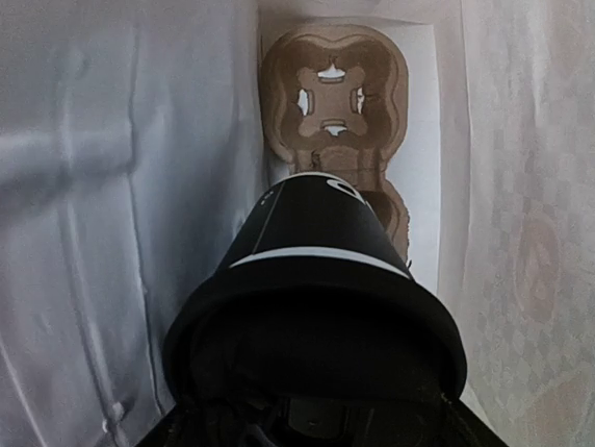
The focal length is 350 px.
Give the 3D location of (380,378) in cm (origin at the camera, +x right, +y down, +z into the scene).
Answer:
(1.7, 3.3, 6.8)

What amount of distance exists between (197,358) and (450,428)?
0.06 meters

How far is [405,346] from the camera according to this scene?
0.07m

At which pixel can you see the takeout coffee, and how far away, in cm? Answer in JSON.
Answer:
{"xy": [313, 288], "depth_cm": 7.2}

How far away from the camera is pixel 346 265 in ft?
0.25

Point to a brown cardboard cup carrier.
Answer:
(334, 90)

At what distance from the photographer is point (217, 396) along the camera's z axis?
2.85 inches

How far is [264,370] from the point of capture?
6.9cm

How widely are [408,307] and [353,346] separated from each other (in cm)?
1.5

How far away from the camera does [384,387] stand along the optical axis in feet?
0.22

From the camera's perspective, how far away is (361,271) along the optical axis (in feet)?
0.25

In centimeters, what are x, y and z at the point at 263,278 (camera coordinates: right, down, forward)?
(-0.7, 1.2, 7.4)

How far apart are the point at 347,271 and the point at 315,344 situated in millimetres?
17

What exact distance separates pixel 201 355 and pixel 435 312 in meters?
0.06

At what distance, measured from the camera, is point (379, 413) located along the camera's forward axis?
6.9 cm

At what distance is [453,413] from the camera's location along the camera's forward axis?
74mm
